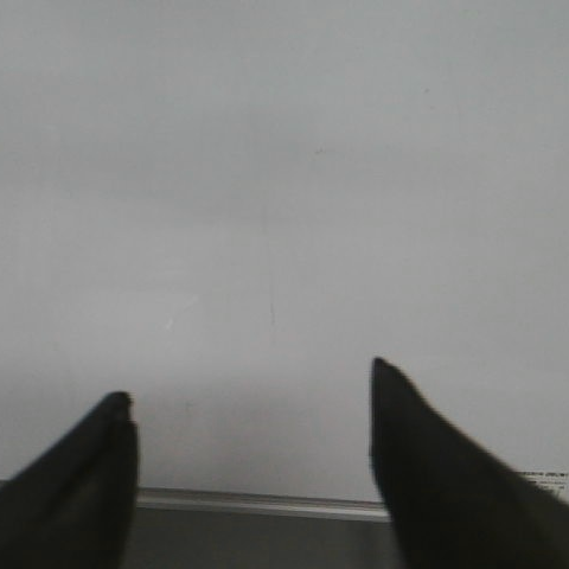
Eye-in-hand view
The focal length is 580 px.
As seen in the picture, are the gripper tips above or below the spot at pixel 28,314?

Below

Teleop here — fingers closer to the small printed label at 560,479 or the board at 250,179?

The board

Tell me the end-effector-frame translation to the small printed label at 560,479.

Right 7.8 inches; down 7.5 inches; forward 8.5 inches

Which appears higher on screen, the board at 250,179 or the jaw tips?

The board at 250,179

